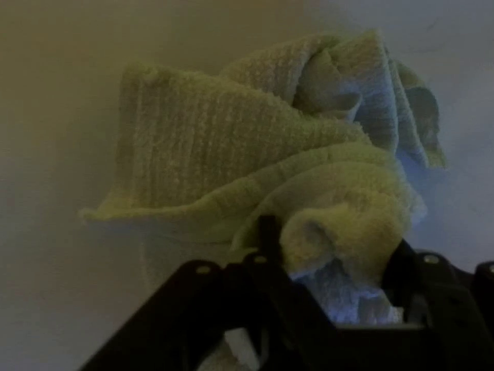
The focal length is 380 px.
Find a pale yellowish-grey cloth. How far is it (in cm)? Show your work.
Pixel: (270, 138)
Endpoints: (120, 116), (414, 191)
Span in pixels = √((414 - 120)² + (191 - 116)²) = 303 px
Physical span ≈ 12.9 cm
Depth = focal length · physical span / span in pixels = 380 · 12.9 / 303 = 16.2 cm
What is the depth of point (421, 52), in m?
0.182
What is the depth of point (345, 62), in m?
0.159
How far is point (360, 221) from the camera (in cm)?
13.8
